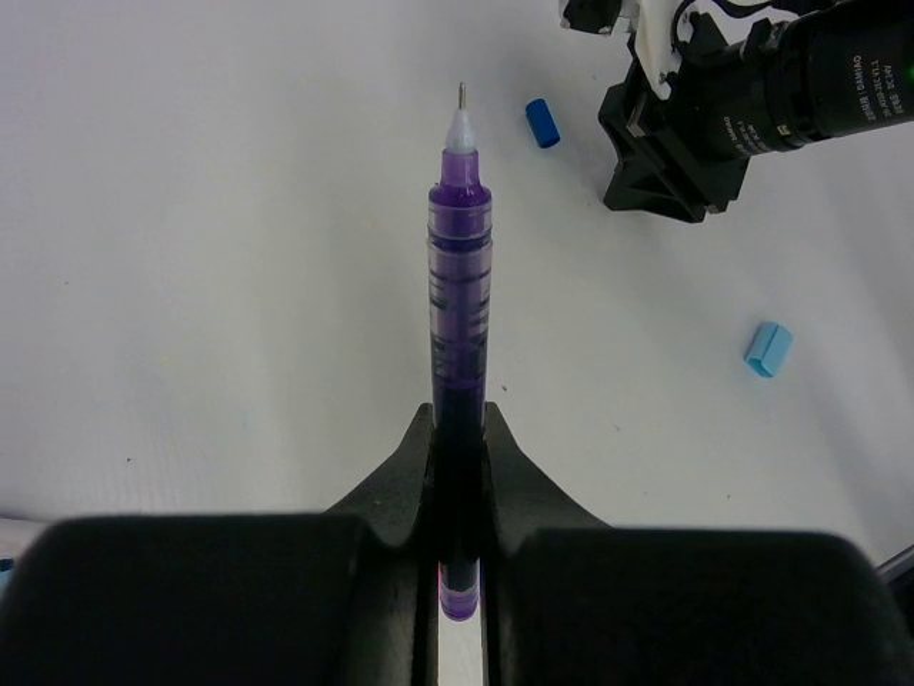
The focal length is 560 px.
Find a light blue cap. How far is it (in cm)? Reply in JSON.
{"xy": [773, 342], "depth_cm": 41.0}
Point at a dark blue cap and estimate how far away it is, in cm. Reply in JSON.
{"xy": [540, 120], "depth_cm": 39.0}
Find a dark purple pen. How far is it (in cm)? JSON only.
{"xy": [459, 200], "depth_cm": 8.0}
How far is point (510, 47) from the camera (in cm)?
41.0
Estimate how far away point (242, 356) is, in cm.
29.5
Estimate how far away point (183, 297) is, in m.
0.29
